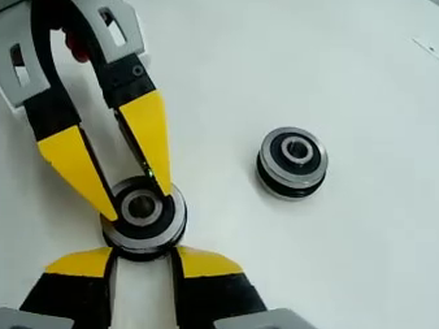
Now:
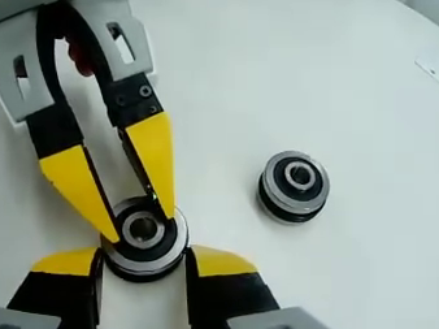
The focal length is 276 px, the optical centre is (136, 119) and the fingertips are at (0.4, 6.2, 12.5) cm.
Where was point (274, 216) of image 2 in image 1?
[273, 191]
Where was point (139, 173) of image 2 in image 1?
[135, 152]
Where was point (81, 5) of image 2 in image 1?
out of view
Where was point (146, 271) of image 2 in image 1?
[145, 249]
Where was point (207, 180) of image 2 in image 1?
[204, 158]
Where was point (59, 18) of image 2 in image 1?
[52, 8]
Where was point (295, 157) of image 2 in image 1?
[291, 133]
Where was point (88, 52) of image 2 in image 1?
[83, 38]
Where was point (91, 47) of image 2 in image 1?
[85, 33]
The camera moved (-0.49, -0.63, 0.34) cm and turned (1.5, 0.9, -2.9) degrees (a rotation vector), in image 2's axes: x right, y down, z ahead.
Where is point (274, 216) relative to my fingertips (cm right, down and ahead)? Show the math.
Match in image 1: (273, 191)
Lens distortion: too large to triangulate
Depth ≈ 13.1 cm
Right of the camera ≈ 7.5 cm
Down from the camera ≈ 5.3 cm
Offset = (right, down, depth) - fingertips = (7.5, 5.3, 13.1) - (0.4, 6.2, 12.5) = (7.1, -0.9, 0.6) cm
Between the fingers? no
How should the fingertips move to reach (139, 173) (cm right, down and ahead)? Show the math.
Match in image 1: (135, 152)
Lens distortion: small
Without the rotation = (135, 152) rotated by (-1.5, -0.9, 2.9) degrees = (129, 159)
Shift in y = 159 - 173 = -14 px
Pixels from centre = 159 - 119 = 40 px
Depth = (focal length × move down - pixels from centre × move ahead) / shift = (276 × (-0.63) - 40 × 0.34) / (-14) = (-173.88 - 13.6) / (-14) = -187.48 / (-14) = 13.4 cm
Right of the camera = (x - centre x) × depth / focal length = (139 - 136) × 13.4 / 276 = 0.1 cm
Down from the camera = (y - centre y) × depth / focal length = (173 - 119) × 13.4 / 276 = 2.6 cm
Offset = (right, down, depth) - fingertips = (0.1, 2.6, 13.4) - (0.4, 6.2, 12.5) = (-0.3, -3.6, 0.9) cm
Between the fingers? no
